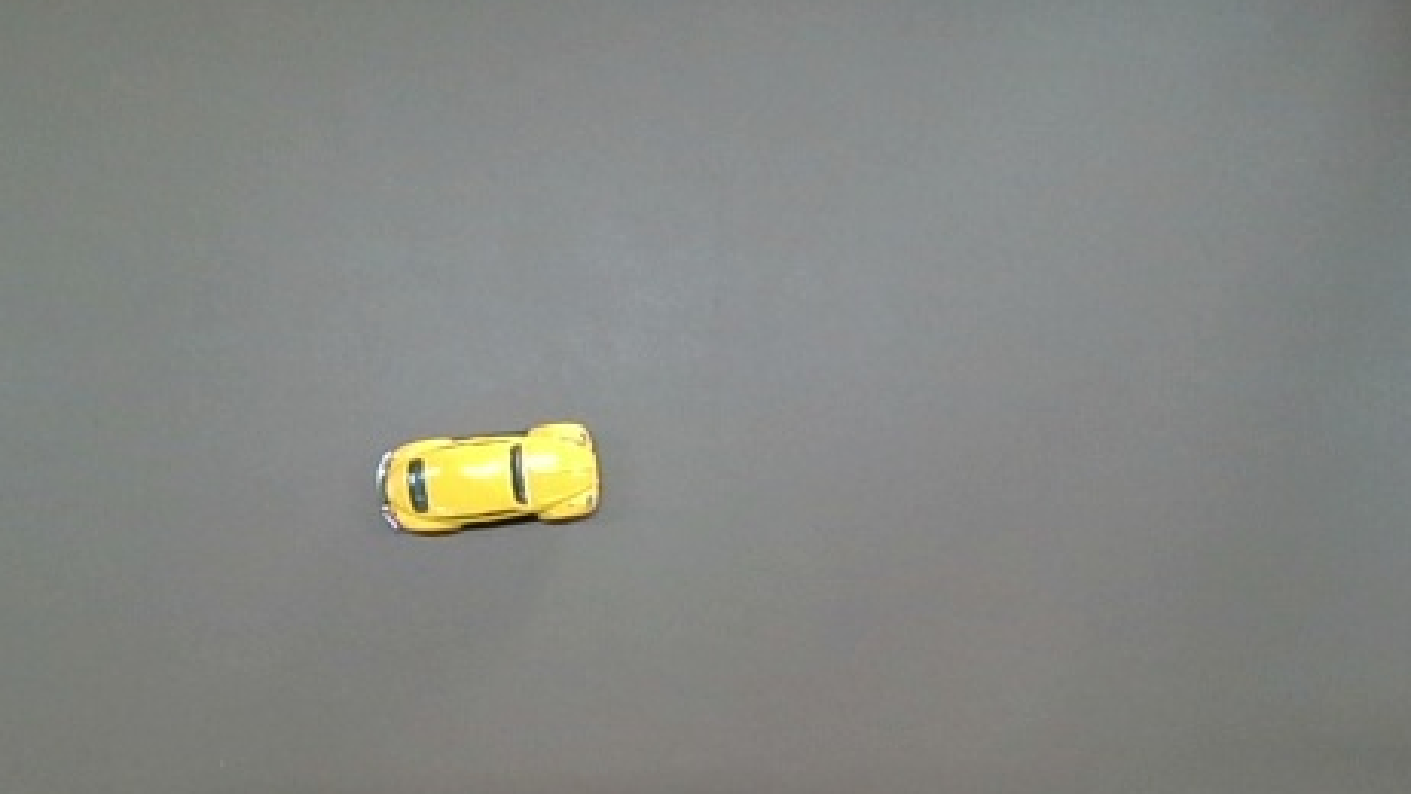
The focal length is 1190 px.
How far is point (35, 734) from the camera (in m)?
0.615
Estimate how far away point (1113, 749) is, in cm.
61.7
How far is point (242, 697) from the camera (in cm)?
61.5
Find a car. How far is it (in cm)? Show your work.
Position in the image: (444, 484)
Edge pixels: (381, 491), (596, 468)
Size in pixels = sqrt((596 - 381)^2 + (491 - 468)^2) = 216 px
Actual size ≈ 11.0 cm
Depth = focal length * actual size / size in pixels = 1190 * 11.0 / 216 = 60.6 cm
